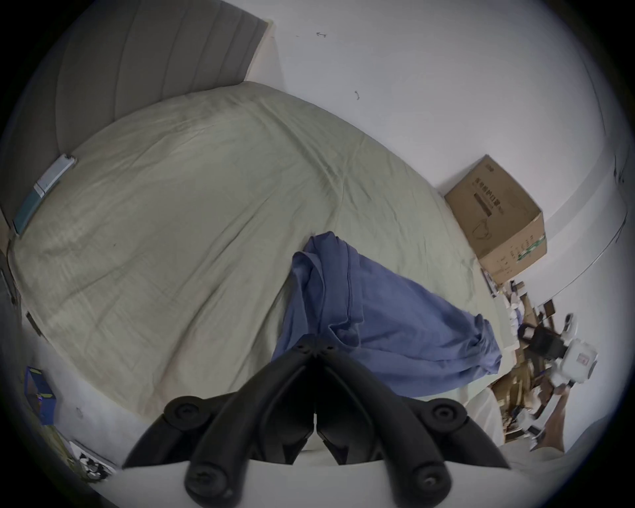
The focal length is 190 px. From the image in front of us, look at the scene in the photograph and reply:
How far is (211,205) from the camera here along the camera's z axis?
19.2 centimetres

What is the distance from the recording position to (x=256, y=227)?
208 millimetres

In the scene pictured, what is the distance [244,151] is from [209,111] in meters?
0.212

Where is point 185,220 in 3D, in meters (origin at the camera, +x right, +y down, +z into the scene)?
(-0.141, -0.037, 0.167)

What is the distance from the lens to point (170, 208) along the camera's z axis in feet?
0.536

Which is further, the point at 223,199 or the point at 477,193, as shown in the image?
the point at 477,193

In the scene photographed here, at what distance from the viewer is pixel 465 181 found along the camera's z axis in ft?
3.241

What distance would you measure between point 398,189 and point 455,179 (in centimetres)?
92.2

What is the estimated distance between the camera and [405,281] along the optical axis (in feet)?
0.940

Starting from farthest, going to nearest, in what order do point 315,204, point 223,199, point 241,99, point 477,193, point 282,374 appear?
1. point 477,193
2. point 241,99
3. point 315,204
4. point 223,199
5. point 282,374

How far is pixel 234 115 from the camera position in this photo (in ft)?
1.125

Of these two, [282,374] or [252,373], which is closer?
[282,374]

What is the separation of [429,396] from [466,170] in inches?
55.99

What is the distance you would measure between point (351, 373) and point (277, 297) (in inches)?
4.75

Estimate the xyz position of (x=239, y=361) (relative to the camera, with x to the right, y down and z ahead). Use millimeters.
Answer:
(-63, 86, 127)

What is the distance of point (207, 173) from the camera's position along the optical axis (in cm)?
21.5

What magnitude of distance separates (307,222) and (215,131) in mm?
264

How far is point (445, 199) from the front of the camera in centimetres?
113.8

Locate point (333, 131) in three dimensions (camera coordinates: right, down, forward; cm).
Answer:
(5.9, -45.1, 59.1)

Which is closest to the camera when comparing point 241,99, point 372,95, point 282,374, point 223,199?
point 282,374

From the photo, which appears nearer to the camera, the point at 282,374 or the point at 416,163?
the point at 282,374

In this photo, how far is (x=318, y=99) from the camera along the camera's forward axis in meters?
0.777

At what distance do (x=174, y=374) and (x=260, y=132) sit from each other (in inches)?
17.16
